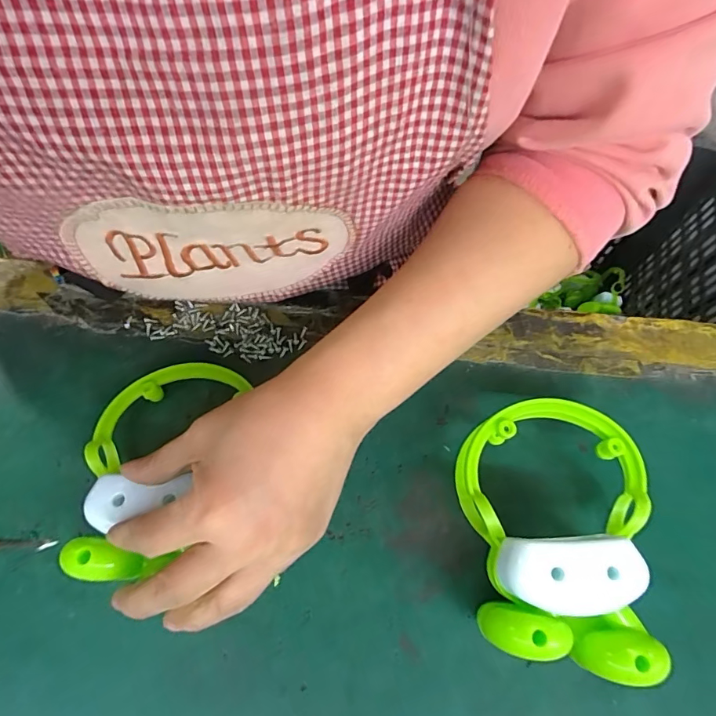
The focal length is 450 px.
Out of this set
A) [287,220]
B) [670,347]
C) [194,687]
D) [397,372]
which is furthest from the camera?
[670,347]

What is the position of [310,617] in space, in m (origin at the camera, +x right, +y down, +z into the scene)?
(-0.026, 0.144, 0.250)

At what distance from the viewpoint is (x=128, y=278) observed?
230 millimetres

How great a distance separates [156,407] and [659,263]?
0.980m

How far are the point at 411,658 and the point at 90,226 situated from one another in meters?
0.266

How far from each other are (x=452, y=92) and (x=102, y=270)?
0.181m

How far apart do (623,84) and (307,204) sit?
4.95 inches

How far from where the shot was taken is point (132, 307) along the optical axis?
0.320 metres

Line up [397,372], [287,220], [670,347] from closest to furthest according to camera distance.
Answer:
[287,220], [397,372], [670,347]

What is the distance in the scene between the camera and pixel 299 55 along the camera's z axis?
5.08 inches

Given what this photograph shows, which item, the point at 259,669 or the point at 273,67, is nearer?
the point at 273,67

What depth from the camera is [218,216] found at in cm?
18.0

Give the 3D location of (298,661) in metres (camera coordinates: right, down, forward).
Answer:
(-0.032, 0.163, 0.243)

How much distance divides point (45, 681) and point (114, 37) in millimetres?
303

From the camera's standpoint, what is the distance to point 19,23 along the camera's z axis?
4.97 inches

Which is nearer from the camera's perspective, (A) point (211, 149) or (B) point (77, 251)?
(A) point (211, 149)

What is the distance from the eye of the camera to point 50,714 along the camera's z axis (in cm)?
23.5

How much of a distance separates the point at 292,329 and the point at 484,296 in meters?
0.142

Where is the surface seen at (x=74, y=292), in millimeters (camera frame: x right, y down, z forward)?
(-205, -47, 326)

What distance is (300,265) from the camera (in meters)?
0.242

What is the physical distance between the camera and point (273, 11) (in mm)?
120

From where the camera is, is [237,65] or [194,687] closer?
[237,65]

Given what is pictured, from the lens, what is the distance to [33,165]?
15.7cm
